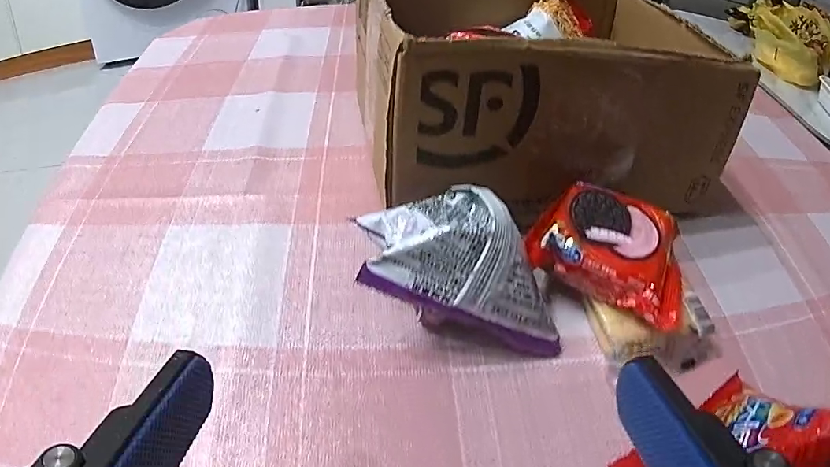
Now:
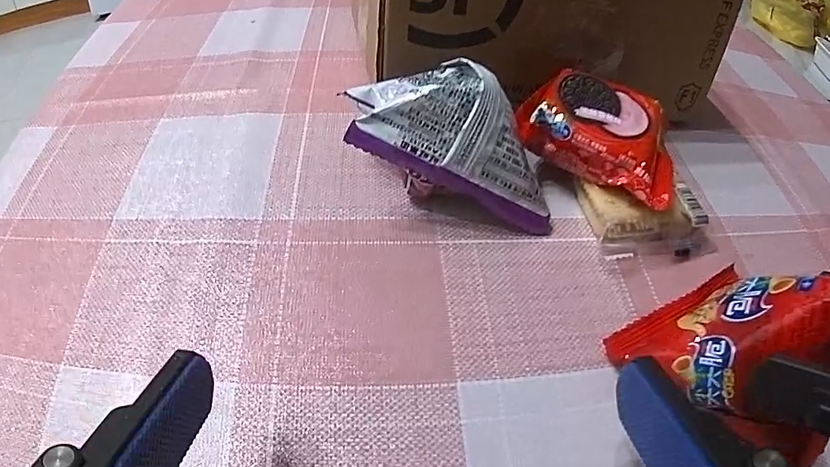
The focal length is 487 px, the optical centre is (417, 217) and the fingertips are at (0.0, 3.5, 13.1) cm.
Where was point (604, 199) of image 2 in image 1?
[612, 318]
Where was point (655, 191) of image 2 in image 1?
[663, 310]
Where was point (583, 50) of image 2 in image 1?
[595, 158]
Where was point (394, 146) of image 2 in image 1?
[406, 288]
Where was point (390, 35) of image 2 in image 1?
[399, 159]
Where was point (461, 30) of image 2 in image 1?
[471, 150]
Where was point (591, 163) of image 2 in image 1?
[601, 285]
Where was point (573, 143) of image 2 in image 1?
[583, 267]
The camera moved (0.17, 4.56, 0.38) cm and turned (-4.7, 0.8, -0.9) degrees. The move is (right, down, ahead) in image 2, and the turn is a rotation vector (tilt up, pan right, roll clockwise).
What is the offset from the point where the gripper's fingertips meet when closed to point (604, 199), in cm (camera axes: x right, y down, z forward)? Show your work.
Same point in image 1: (612, 318)
Lens distortion: too large to triangulate
Depth by eye ≈ 25.0 cm
Right of the camera ≈ 10.1 cm
Down from the camera ≈ -1.0 cm
Offset = (right, down, depth) - fingertips = (10.1, -1.0, 25.0) - (0.0, 3.5, 13.1) = (10.1, -4.5, 11.9) cm
Would the fingertips close on that exact spot? no
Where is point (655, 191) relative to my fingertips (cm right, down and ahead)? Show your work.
Same point in image 1: (663, 310)
Lens distortion: too large to triangulate
Depth by eye ≈ 23.9 cm
Right of the camera ≈ 12.8 cm
Down from the camera ≈ -1.4 cm
Offset = (right, down, depth) - fingertips = (12.8, -1.4, 23.9) - (0.0, 3.5, 13.1) = (12.8, -4.9, 10.8) cm
Would the fingertips close on that exact spot? no
